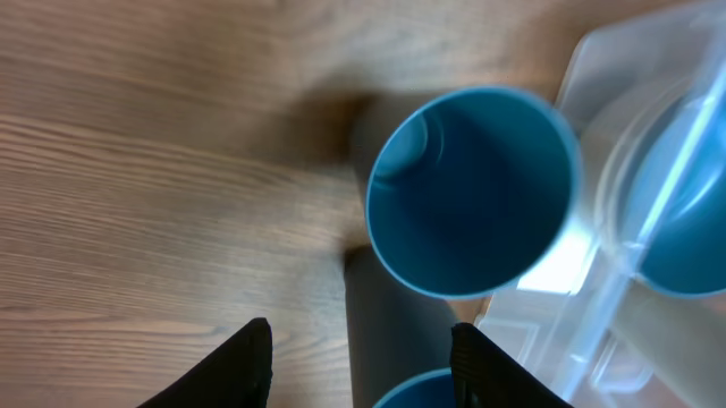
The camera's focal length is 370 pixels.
### Find: distance between gripper tips and the container at 651,169.
Around 20.3 centimetres

